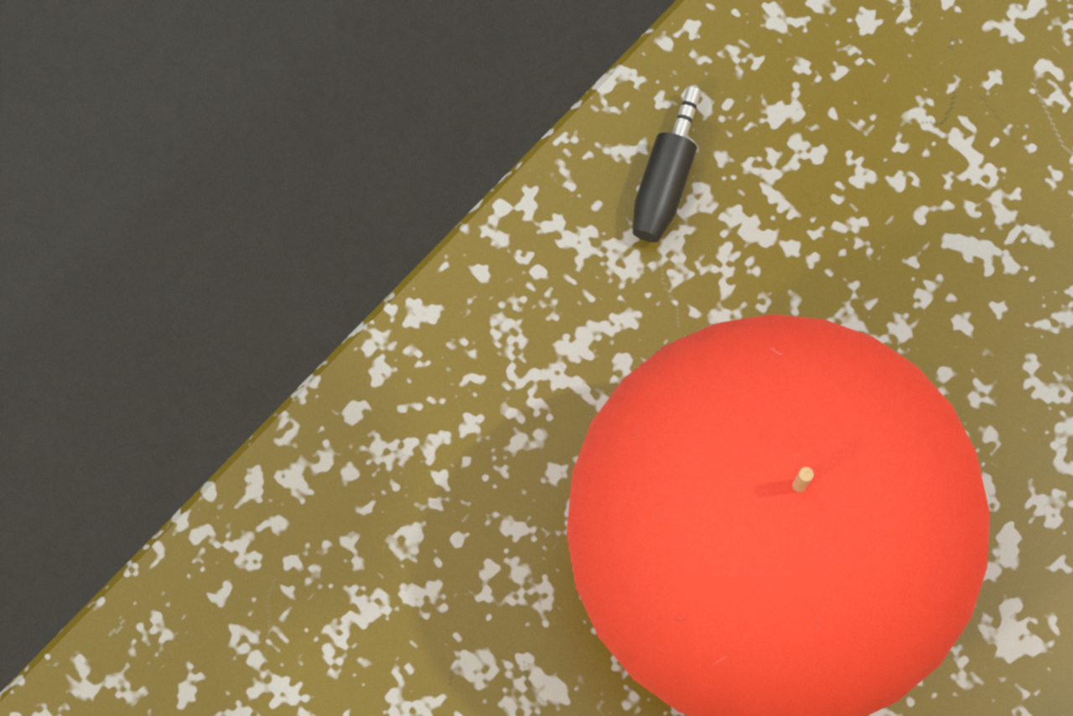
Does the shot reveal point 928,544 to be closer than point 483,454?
Yes

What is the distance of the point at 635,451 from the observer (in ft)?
1.210

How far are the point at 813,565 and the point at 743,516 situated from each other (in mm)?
15

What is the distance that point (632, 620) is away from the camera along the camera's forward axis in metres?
0.369

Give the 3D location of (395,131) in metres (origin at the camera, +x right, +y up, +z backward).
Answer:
(-0.102, 0.164, -1.429)

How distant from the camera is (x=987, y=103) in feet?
1.501

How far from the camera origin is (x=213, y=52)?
144.6 centimetres

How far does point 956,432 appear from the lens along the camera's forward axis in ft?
1.234

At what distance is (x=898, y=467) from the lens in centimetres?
36.0

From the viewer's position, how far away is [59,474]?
1.365 metres

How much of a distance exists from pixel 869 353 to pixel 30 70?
1171 millimetres

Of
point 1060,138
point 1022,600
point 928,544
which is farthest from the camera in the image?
point 1060,138

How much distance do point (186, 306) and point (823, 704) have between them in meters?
1.076

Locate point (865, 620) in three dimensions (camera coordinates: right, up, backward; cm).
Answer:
(6.0, -4.7, -35.7)

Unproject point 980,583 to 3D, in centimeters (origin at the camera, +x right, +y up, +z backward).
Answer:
(8.6, -4.4, -38.1)

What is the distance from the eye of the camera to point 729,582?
35.6 cm

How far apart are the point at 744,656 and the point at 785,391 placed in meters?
0.049

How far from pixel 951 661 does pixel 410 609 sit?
11.7 centimetres

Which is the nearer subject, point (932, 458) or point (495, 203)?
point (932, 458)

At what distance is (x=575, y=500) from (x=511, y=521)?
0.050 meters

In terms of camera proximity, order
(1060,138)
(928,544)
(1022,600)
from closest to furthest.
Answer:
(928,544)
(1022,600)
(1060,138)

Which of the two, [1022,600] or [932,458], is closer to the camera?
[932,458]

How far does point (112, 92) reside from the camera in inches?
56.62
